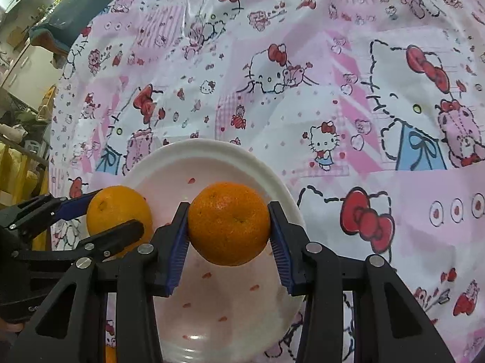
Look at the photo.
Operator: Work out how far the pink Hello Kitty cloth is from the camera's viewpoint.
Robot: As far as I can tell, the pink Hello Kitty cloth is 16.6cm from the camera.
Operator: What width must the gripper clear to close on the small orange located at [227, 216]?
Robot: Side to side, the width of the small orange located at [227, 216] is about 3.8cm.
Operator: Between the plate located at [223, 316] and the small orange located at [227, 216], how far is it?
Robot: The real-world distance between the small orange located at [227, 216] and the plate located at [223, 316] is approximately 11.2cm.
Operator: Which would the camera see as farther away: the plate or the small orange located at [227, 216]?
Robot: From the camera's viewpoint, the farther of the plate and the small orange located at [227, 216] is the plate.
